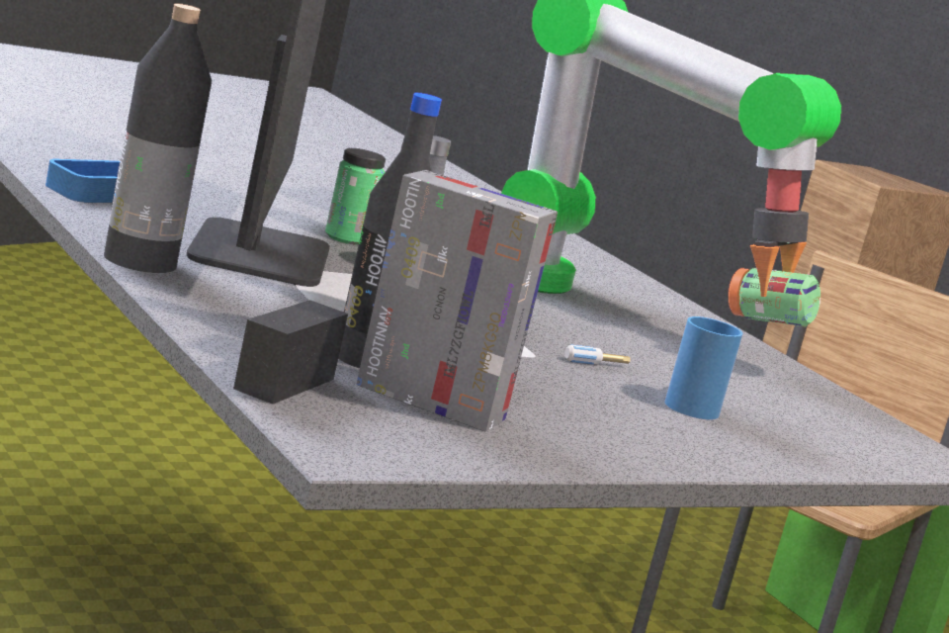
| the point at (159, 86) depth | 196 centimetres |
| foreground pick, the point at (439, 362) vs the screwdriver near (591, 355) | The point at (439, 362) |
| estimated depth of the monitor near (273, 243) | 224 centimetres |
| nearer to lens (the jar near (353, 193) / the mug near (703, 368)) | The mug |
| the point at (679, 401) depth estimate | 197 centimetres |
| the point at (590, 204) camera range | 239 centimetres |
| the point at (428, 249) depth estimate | 174 centimetres |
